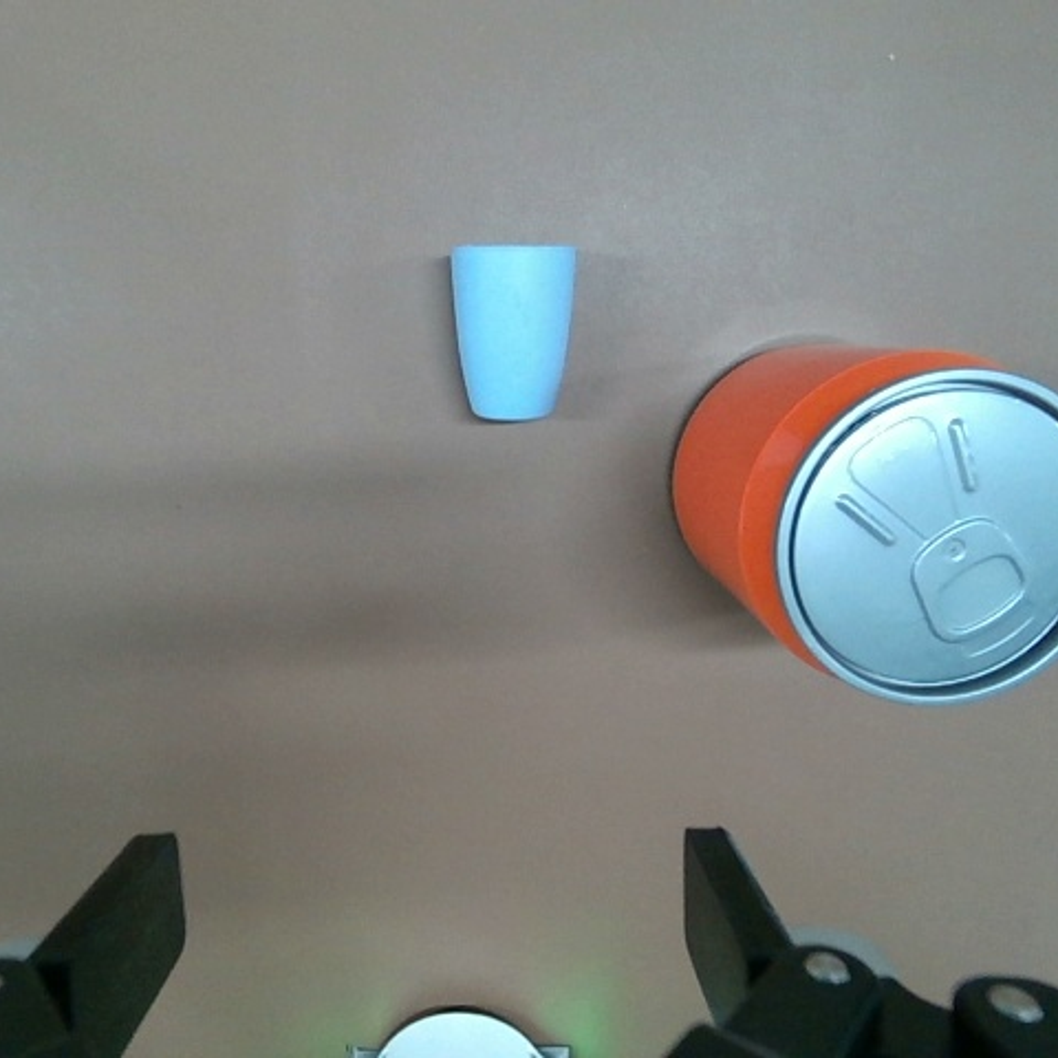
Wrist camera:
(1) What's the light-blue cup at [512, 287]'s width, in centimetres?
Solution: 6.9 cm
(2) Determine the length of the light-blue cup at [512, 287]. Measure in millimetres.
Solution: 107 mm
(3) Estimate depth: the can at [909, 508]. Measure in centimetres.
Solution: 40.0 cm
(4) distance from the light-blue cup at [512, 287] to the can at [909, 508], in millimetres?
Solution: 252 mm
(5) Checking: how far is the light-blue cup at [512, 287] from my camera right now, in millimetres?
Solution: 507 mm
